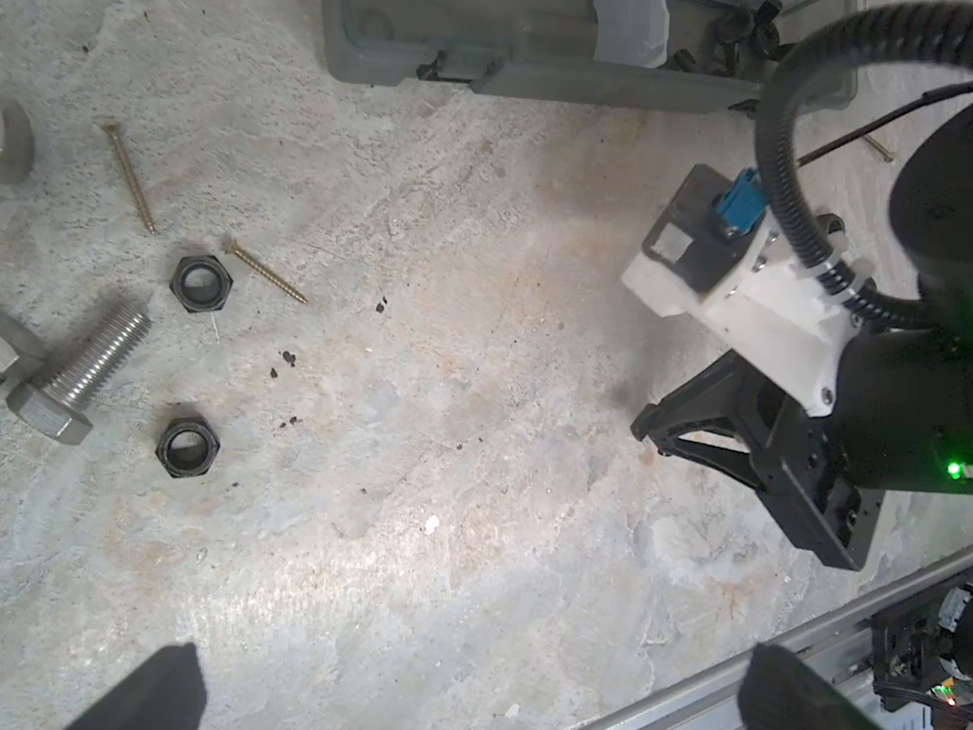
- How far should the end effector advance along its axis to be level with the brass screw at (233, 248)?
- Approx. 0.169 m
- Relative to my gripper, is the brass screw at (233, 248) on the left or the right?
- Left
